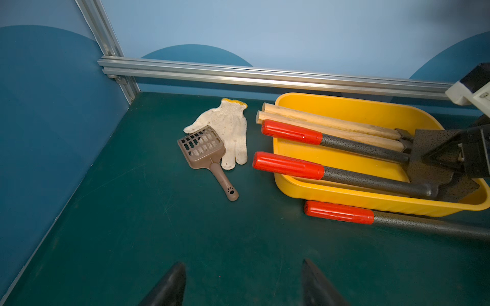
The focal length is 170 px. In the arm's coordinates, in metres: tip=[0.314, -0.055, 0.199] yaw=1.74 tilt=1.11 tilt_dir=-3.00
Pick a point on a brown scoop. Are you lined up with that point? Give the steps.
Brown scoop: pixel (203, 148)
Where the gripper would land if it went straight down: (234, 288)
Gap right in the picture: about -0.071 m
Gap up in the picture: about 0.226 m
Picture right, in the arm's axes = (cos(yaw), sin(yaw)) = (cos(1.74), sin(1.74)) = (-0.168, 0.986)
Picture up, in the arm's axes = (-sin(yaw), cos(yaw)) = (-0.986, -0.168)
Move = gap right * picture right + gap up * picture up = -0.071 * (-0.168, 0.986) + 0.226 * (-0.986, -0.168) = (-0.211, -0.108) m
Goal = tip + move = (0.314, -0.055) + (-0.211, -0.108) = (0.103, -0.163) m
Distance to move = sqrt((-0.211)^2 + (-0.108)^2) = 0.237 m
Lined up (within 0.02 m)? 0.237 >= 0.02, so no
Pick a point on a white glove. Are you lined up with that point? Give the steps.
White glove: pixel (230, 125)
Where the gripper would land if it went straight down: (234, 288)
Gap right in the picture: about -0.018 m
Gap up in the picture: about 0.310 m
Picture right, in the arm's axes = (cos(yaw), sin(yaw)) = (cos(1.74), sin(1.74)) = (-0.168, 0.986)
Picture up, in the arm's axes = (-sin(yaw), cos(yaw)) = (-0.986, -0.168)
Move = gap right * picture right + gap up * picture up = -0.018 * (-0.168, 0.986) + 0.310 * (-0.986, -0.168) = (-0.303, -0.070) m
Goal = tip + move = (0.314, -0.055) + (-0.303, -0.070) = (0.011, -0.125) m
Distance to move = sqrt((-0.303)^2 + (-0.070)^2) = 0.311 m
Lined up (within 0.02 m)? 0.311 >= 0.02, so no
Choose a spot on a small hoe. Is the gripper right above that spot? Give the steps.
Small hoe: pixel (292, 132)
Where the gripper would land if it went straight down: (234, 288)
Gap right in the picture: about 0.092 m
Gap up in the picture: about 0.204 m
Picture right, in the arm's axes = (cos(yaw), sin(yaw)) = (cos(1.74), sin(1.74)) = (-0.168, 0.986)
Picture up, in the arm's axes = (-sin(yaw), cos(yaw)) = (-0.986, -0.168)
Move = gap right * picture right + gap up * picture up = 0.092 * (-0.168, 0.986) + 0.204 * (-0.986, -0.168) = (-0.217, 0.056) m
Goal = tip + move = (0.314, -0.055) + (-0.217, 0.056) = (0.097, 0.001) m
Distance to move = sqrt((-0.217)^2 + 0.056^2) = 0.224 m
Lined up (within 0.02 m)? 0.224 >= 0.02, so no
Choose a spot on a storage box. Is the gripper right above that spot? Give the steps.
Storage box: pixel (345, 102)
Where the gripper would land if it went straight down: (234, 288)
Gap right in the picture: about 0.248 m
Gap up in the picture: about 0.333 m
Picture right, in the arm's axes = (cos(yaw), sin(yaw)) = (cos(1.74), sin(1.74)) = (-0.168, 0.986)
Picture up, in the arm's axes = (-sin(yaw), cos(yaw)) = (-0.986, -0.168)
Move = gap right * picture right + gap up * picture up = 0.248 * (-0.168, 0.986) + 0.333 * (-0.986, -0.168) = (-0.370, 0.189) m
Goal = tip + move = (0.314, -0.055) + (-0.370, 0.189) = (-0.056, 0.134) m
Distance to move = sqrt((-0.370)^2 + 0.189^2) = 0.415 m
Lined up (within 0.02 m)? 0.415 >= 0.02, so no
